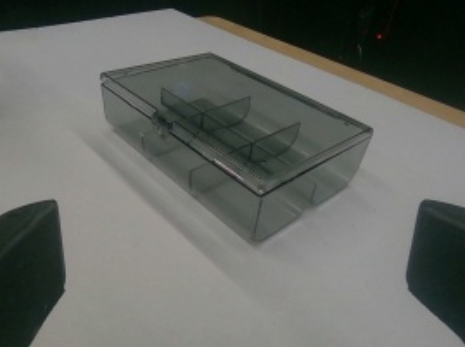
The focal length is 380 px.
[INFO] the smoky compartment box - width (cm): 20.0
[INFO] viewer distance to the smoky compartment box (cm): 28.5
